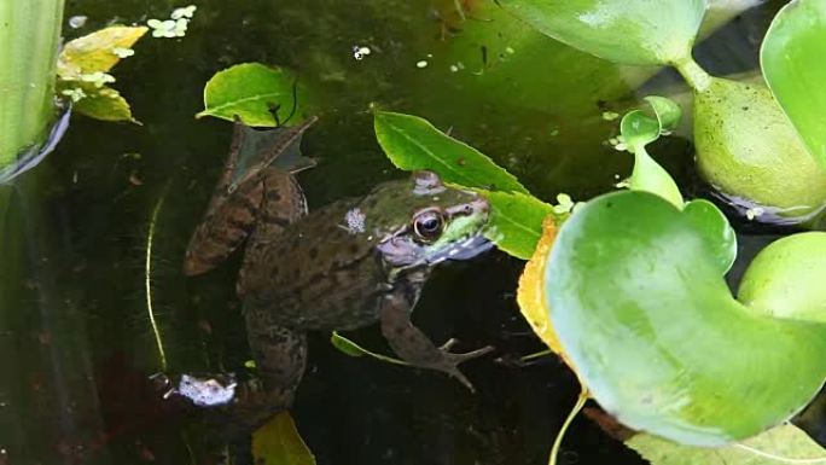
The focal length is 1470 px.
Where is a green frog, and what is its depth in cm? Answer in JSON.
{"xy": [330, 257], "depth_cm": 39.8}
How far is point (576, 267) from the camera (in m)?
0.295
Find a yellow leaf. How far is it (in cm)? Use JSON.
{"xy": [537, 290], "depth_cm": 34.6}
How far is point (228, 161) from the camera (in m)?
0.433
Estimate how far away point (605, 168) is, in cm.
43.3
